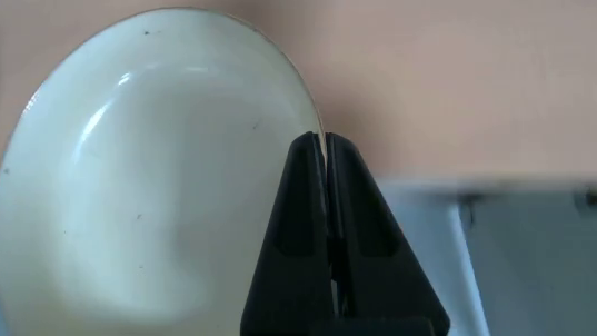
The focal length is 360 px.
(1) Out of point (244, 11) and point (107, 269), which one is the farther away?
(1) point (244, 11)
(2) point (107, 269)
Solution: (1) point (244, 11)
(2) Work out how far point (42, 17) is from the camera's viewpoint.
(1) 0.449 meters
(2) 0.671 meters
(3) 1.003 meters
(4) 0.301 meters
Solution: (4) 0.301 meters
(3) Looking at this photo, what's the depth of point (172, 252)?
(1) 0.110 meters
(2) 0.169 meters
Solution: (2) 0.169 meters
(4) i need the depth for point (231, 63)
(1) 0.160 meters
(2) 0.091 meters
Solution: (1) 0.160 meters
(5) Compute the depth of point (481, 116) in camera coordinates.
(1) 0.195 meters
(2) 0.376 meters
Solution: (1) 0.195 meters
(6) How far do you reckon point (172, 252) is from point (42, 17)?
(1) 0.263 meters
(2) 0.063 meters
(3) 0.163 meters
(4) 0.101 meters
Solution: (1) 0.263 meters
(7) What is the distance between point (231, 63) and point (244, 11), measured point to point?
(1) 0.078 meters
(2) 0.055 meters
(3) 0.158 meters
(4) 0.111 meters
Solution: (4) 0.111 meters
